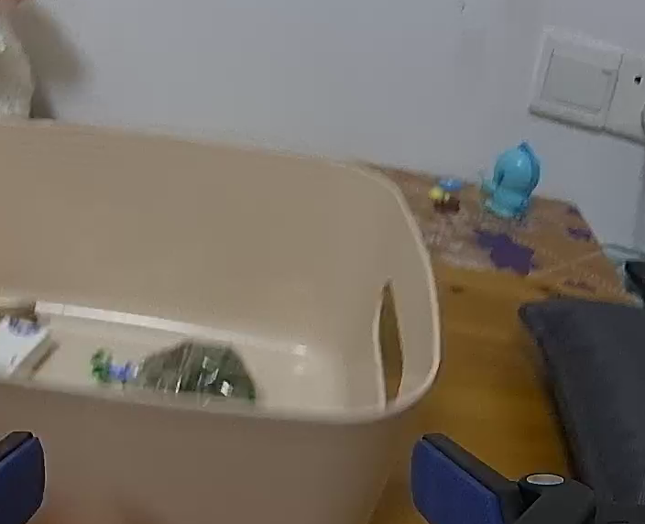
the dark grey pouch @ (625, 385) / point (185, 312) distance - 252 millimeters
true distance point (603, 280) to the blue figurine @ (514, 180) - 127 millimeters
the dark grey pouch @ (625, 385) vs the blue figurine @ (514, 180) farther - The blue figurine
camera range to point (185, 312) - 393 millimeters
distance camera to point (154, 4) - 642 millimeters
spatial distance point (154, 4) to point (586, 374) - 529 millimeters
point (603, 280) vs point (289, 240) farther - Point (603, 280)
